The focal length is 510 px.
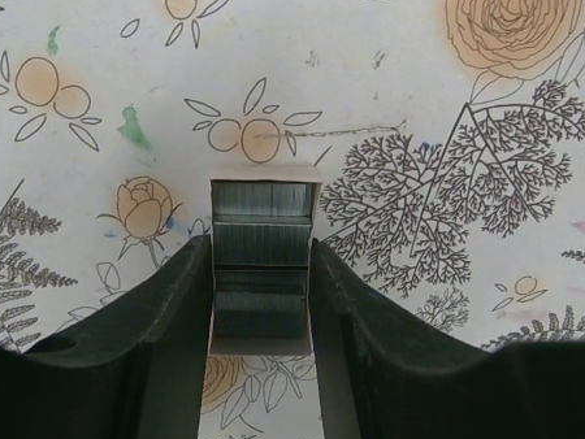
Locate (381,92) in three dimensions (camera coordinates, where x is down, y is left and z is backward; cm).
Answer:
(-3.5, -2.5, -14.1)

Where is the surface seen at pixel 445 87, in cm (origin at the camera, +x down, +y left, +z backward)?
(-3.7, -4.3, -14.3)

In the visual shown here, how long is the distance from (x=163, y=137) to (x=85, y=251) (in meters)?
0.043

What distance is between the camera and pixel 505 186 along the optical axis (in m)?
0.158

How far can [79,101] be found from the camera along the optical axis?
131 mm

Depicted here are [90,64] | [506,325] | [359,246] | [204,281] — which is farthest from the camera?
[506,325]

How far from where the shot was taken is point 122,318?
0.087 meters

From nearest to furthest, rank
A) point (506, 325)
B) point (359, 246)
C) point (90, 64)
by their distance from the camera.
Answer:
point (90, 64)
point (359, 246)
point (506, 325)

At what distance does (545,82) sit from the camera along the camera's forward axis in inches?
5.76

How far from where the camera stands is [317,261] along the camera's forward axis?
0.410ft

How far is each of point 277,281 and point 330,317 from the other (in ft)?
0.170

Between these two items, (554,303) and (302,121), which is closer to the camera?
(302,121)

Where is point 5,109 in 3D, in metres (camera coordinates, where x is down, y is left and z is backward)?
(-0.029, 0.076, -0.129)

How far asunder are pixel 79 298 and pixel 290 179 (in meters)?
0.077

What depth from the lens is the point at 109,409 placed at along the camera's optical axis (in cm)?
4.4

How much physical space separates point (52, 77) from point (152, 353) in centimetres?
9.2

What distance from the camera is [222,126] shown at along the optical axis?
5.47 inches

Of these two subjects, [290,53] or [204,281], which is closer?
[204,281]

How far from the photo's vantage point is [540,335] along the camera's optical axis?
0.604 feet

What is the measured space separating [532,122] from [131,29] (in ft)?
0.380

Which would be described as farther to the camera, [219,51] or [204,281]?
[219,51]

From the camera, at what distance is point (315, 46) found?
13.3 centimetres

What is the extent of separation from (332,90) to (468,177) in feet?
0.166
